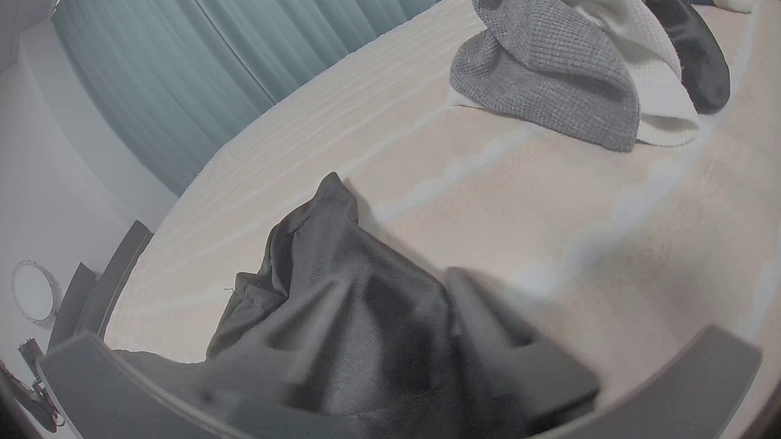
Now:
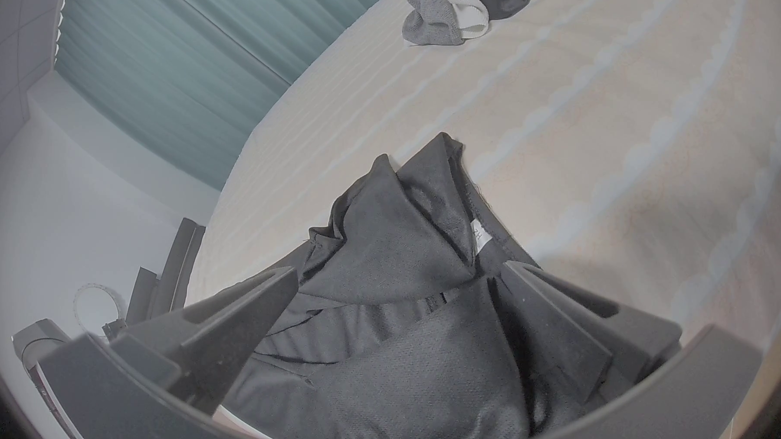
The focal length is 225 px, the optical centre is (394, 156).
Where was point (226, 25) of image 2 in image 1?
[221, 22]
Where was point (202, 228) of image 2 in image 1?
[150, 235]
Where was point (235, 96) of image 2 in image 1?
[215, 103]
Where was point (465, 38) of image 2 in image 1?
[639, 140]
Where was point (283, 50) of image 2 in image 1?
[277, 64]
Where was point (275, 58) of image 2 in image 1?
[266, 71]
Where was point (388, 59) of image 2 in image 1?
[407, 120]
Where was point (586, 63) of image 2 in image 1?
out of view
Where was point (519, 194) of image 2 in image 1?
out of view
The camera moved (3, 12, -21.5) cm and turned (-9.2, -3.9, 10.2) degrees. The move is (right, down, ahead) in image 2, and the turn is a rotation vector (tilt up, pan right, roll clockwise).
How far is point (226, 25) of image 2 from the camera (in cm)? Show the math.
Match in image 1: (221, 22)
Lens distortion: too large to triangulate
Depth ≈ 123.1 cm
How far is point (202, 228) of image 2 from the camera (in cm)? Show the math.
Match in image 1: (150, 235)
Lens distortion: too large to triangulate
Depth ≈ 186.8 cm
